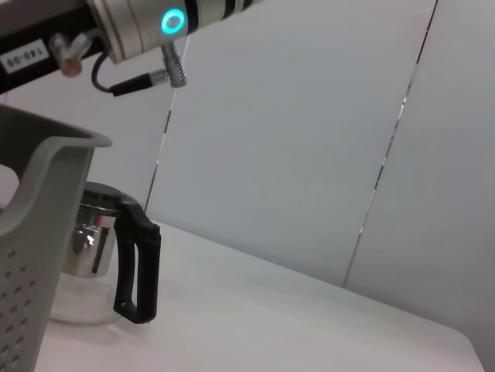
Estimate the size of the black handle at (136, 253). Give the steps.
Actual size ≈ 11.0 cm
Opposite edges: (136, 323), (137, 205)
Size in the image = √((137 − 136)² + (323 − 205)²) = 118 px
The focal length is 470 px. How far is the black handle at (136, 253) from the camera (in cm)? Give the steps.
Distance = focal length × actual size / size in the image = 470 × 11.0 / 118 = 43.8 cm
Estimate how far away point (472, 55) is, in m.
0.766
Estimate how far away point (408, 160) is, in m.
0.796
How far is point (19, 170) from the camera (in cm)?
29.1
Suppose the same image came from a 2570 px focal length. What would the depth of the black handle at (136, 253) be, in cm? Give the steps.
Distance = focal length × actual size / size in the image = 2570 × 11.0 / 118 = 239.6 cm
